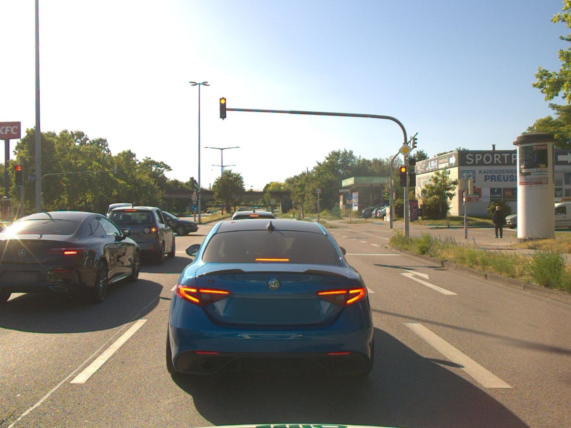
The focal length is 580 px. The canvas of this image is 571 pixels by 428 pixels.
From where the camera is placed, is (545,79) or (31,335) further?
(545,79)

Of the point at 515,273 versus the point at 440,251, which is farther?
the point at 440,251

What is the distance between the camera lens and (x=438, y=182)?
178 ft

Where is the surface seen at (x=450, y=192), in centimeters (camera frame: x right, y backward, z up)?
(1530, -5403, 195)

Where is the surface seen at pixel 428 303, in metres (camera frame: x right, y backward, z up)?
(2.43, -9.89, -1.45)

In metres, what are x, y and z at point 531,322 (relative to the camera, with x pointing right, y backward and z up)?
(3.54, -8.38, -1.48)

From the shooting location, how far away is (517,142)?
23.2 metres

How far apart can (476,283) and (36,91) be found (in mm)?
20606

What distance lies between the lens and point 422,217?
5599 cm

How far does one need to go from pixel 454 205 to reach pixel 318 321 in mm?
55264

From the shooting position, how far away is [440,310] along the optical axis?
30.3ft

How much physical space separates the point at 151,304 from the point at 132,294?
45.1 inches

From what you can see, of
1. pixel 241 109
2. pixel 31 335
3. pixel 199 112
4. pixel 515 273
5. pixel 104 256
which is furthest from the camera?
pixel 199 112

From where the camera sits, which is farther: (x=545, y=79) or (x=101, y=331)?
(x=545, y=79)

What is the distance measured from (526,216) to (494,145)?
3523cm

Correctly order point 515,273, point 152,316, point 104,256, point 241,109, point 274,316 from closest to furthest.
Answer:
point 274,316 → point 152,316 → point 104,256 → point 515,273 → point 241,109

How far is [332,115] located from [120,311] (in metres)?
17.7

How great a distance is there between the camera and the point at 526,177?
22.9 m

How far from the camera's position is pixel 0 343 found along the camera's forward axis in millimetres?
6555

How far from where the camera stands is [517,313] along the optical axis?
9112 millimetres

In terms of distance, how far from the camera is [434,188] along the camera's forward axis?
54.0 m

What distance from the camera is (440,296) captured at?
10.8 meters

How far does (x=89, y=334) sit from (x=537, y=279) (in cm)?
910
